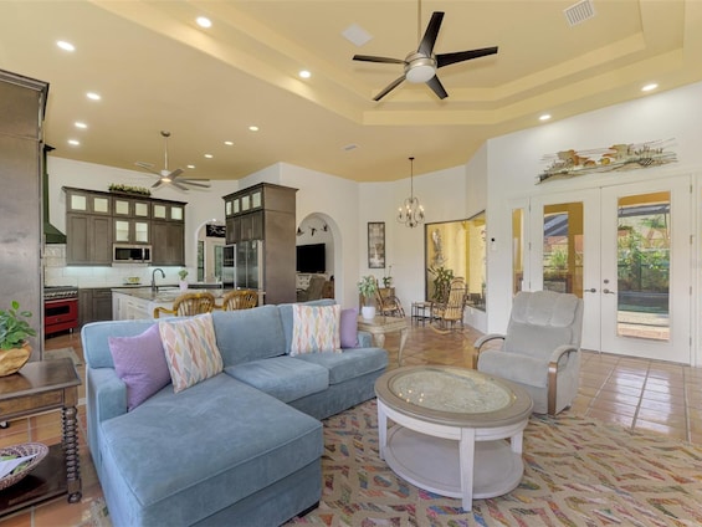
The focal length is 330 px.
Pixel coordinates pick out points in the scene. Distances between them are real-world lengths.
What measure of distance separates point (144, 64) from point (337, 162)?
3.91 metres

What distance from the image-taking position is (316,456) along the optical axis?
176 cm

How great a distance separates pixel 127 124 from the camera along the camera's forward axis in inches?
186

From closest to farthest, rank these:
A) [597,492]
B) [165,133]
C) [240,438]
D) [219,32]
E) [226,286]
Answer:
[240,438] < [597,492] < [219,32] < [165,133] < [226,286]

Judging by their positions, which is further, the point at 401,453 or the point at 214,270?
the point at 214,270

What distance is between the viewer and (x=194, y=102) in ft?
13.5

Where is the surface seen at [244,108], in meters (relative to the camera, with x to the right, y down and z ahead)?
(-1.44, -2.07, 4.33)

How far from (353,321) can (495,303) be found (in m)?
3.45

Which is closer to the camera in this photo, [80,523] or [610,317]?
[80,523]

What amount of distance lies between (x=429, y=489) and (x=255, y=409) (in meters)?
1.08

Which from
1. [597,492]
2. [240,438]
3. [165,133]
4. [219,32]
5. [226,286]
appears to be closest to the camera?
[240,438]

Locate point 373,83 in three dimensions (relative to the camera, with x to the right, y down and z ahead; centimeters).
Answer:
(29, -243, 447)

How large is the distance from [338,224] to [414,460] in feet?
20.1

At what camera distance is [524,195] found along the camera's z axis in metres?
5.47

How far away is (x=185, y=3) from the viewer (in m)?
2.81

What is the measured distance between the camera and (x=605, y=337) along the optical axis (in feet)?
16.1

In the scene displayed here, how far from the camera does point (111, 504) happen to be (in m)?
1.60

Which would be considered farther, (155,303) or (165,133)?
(165,133)

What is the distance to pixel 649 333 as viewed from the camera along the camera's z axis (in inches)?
181

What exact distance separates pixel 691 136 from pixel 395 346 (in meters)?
4.59

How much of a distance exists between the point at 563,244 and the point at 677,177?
1449 mm

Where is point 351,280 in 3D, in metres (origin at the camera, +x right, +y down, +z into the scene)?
(-0.02, 0.41, 8.07)

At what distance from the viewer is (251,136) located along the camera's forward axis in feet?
17.2
